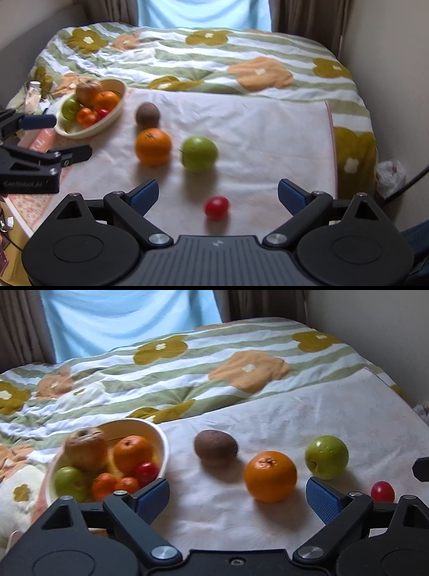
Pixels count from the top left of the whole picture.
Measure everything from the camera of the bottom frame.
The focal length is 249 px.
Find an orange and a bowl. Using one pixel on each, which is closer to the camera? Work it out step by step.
Orange: at (270, 476), depth ≈ 25.8 cm
Bowl: at (163, 442), depth ≈ 32.0 cm
Compare the depths: 25.8 < 32.0
Answer: orange
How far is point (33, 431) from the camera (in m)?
0.750
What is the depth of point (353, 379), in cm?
45.5
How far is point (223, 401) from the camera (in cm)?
74.1
